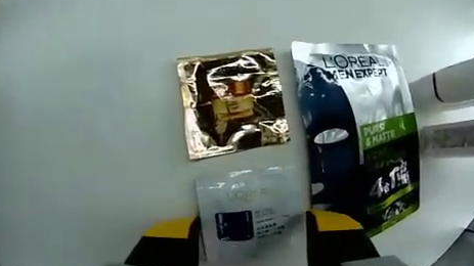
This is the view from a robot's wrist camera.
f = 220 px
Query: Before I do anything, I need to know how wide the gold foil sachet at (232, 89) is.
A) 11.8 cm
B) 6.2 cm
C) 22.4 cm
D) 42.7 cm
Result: B)
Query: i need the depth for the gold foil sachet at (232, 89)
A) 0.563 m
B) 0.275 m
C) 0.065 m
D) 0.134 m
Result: D)
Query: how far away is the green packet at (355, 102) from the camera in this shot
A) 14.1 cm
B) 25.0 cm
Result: A)
